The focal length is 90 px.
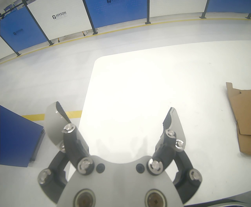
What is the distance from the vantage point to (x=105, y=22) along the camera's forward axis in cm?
235.8

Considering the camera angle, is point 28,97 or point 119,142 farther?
point 28,97

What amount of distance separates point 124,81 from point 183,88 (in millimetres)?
222

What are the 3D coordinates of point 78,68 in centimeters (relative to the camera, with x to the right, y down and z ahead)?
(-82.0, -65.2, 173.7)

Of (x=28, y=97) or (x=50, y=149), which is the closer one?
(x=50, y=149)

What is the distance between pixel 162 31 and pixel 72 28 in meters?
2.40

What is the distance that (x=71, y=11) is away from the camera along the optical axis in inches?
83.32

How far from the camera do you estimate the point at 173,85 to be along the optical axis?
0.34m

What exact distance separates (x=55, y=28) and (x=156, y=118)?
3.64 meters

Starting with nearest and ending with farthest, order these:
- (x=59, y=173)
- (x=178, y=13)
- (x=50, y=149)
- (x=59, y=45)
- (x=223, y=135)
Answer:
(x=59, y=173)
(x=223, y=135)
(x=50, y=149)
(x=178, y=13)
(x=59, y=45)

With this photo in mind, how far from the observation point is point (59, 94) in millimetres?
1428

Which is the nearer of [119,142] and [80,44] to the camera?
[119,142]

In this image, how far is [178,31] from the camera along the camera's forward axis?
1.89 m

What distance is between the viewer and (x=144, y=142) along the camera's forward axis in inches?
9.80

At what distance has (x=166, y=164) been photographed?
63 mm

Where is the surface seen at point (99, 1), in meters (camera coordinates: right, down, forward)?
(-0.508, -2.317, 1.959)

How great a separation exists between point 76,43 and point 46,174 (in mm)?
3131

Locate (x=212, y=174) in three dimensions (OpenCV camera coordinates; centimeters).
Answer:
(19.9, 15.7, 18.5)

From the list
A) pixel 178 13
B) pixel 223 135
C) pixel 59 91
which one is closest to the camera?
pixel 223 135

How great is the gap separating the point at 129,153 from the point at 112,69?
36.8cm

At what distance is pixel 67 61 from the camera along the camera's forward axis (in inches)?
78.31

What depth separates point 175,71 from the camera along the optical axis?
0.38 metres

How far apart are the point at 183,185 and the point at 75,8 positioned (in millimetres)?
3269
